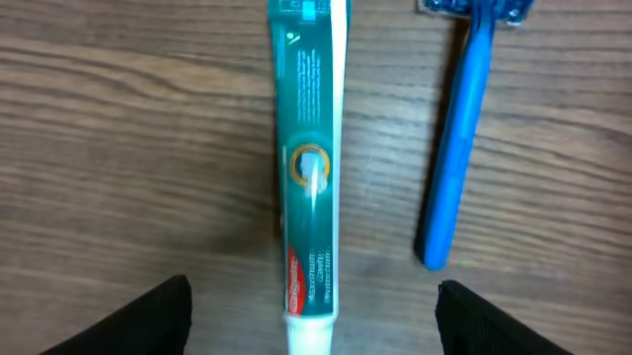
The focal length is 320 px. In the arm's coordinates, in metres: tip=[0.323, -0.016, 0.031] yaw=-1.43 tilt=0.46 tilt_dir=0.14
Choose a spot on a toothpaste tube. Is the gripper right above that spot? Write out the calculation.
Toothpaste tube: pixel (308, 169)
Where the gripper would land: (314, 272)
Offset right in the image ~ -0.003 m
Offset up in the image ~ 0.037 m
Image right, in the arm's axes = (cos(yaw), sin(yaw)) = (cos(-1.43), sin(-1.43)) = (0.140, -0.990)
Image up, in the arm's axes = (-sin(yaw), cos(yaw)) = (0.990, 0.140)
Move = offset right * image right + offset up * image up = -0.003 * (0.140, -0.990) + 0.037 * (0.990, 0.140) = (0.036, 0.008) m
Goal = tip + move = (0.323, -0.016) + (0.036, 0.008) = (0.359, -0.008) m
Length of the move = sqrt(0.036**2 + 0.008**2) = 0.037 m
Lined up (within 0.02 m)? 0.037 >= 0.02, so no
